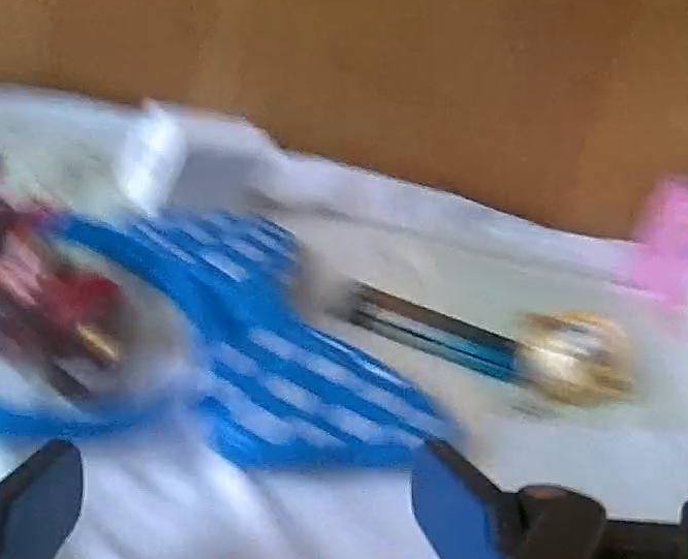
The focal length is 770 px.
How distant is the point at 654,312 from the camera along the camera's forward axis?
430 mm

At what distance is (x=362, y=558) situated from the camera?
7.71 inches

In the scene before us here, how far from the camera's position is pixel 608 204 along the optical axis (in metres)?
0.536

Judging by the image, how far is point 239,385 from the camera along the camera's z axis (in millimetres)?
223

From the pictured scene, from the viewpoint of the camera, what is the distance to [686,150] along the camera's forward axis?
52.3 cm

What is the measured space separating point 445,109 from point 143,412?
33.6 centimetres

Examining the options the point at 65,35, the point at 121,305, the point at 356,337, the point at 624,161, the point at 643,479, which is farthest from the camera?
the point at 624,161

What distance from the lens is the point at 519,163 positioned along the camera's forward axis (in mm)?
512

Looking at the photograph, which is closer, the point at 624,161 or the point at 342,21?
the point at 342,21

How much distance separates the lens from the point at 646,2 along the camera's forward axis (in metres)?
0.463

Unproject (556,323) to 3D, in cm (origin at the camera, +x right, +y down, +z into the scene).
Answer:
(8.9, 1.8, 31.5)

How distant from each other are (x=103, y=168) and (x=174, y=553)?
9.05 inches

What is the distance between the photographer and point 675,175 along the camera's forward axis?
53.1cm

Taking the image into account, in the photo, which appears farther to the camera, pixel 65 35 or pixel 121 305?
pixel 65 35

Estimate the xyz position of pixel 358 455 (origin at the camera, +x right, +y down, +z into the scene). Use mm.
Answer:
(5, 51, 222)

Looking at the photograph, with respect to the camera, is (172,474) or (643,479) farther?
(643,479)

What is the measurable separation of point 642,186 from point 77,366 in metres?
0.447

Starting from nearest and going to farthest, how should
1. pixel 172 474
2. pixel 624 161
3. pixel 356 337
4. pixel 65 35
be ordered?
1. pixel 172 474
2. pixel 356 337
3. pixel 65 35
4. pixel 624 161

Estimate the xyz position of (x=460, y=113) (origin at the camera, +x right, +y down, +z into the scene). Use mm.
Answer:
(76, -106, 486)

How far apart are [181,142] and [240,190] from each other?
4.0 cm

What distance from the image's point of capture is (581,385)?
0.301m

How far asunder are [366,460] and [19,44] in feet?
1.116

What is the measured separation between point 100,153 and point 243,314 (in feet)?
0.538
